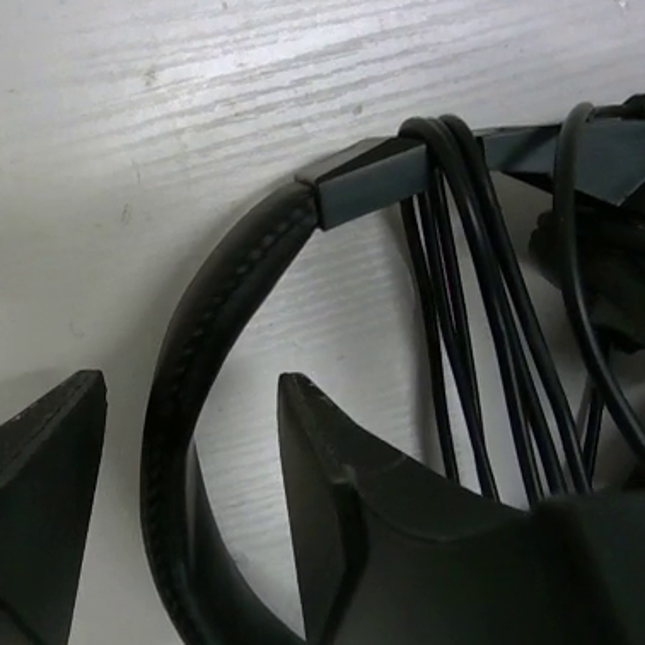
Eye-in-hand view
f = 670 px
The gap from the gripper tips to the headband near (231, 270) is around 3 cm.
